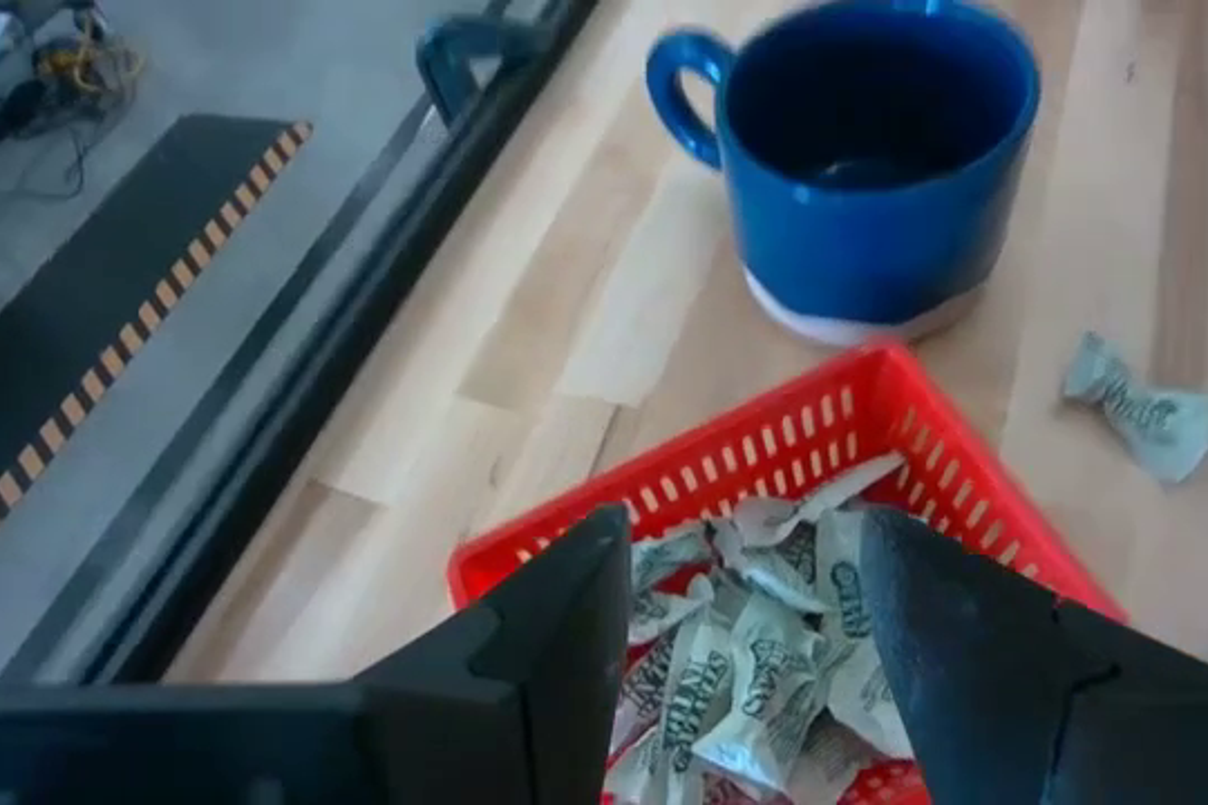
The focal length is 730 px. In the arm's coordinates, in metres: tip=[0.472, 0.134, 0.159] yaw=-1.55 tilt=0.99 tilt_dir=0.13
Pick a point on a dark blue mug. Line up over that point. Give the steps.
Dark blue mug: at (878, 97)
Going straight down, the gripper lands at: (789, 707)
Error right in the image ≈ 0.057 m
Error up in the image ≈ 0.217 m
Image right, in the arm's axes = (cos(yaw), sin(yaw)) = (cos(-1.55), sin(-1.55)) = (0.021, -1.000)
Image up, in the arm's axes = (-sin(yaw), cos(yaw)) = (1.000, 0.021)
Move = error right × image right + error up × image up = 0.057 × (0.021, -1.000) + 0.217 × (1.000, 0.021) = (0.218, -0.052) m
Goal = tip + move = (0.472, 0.134) + (0.218, -0.052) = (0.690, 0.082) m
Length of the move = √(0.218² + (-0.052)²) = 0.224 m
Lined up already (within 0.02 m)? 0.224 ≥ 0.02, so no
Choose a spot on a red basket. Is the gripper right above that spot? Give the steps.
Red basket: at (862, 410)
Going straight down, the gripper lands at: (789, 707)
Error right in the image ≈ 0.032 m
Error up in the image ≈ 0.090 m
Image right, in the arm's axes = (cos(yaw), sin(yaw)) = (cos(-1.55), sin(-1.55)) = (0.021, -1.000)
Image up, in the arm's axes = (-sin(yaw), cos(yaw)) = (1.000, 0.021)
Move = error right × image right + error up × image up = 0.032 × (0.021, -1.000) + 0.090 × (1.000, 0.021) = (0.091, -0.030) m
Goal = tip + move = (0.472, 0.134) + (0.091, -0.030) = (0.563, 0.104) m
Length of the move = √(0.091² + (-0.030)²) = 0.096 m
Lined up (within 0.02 m)? 0.096 ≥ 0.02, so no
